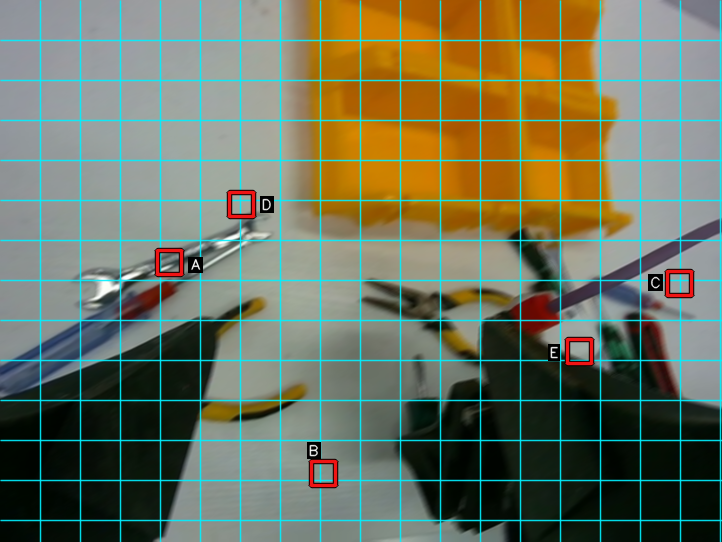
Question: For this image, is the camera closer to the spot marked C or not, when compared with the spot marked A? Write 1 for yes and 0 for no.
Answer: 0

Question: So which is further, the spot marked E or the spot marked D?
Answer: the spot marked E

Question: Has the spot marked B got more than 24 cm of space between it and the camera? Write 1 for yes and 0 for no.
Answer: 1

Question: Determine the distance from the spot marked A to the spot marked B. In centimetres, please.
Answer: 20.5 cm

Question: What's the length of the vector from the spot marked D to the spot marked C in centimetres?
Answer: 54.7 cm

